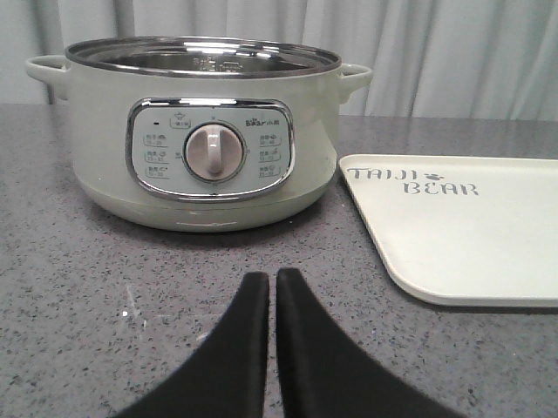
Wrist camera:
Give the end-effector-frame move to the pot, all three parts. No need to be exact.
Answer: Left 42 mm / up 0 mm / forward 184 mm.
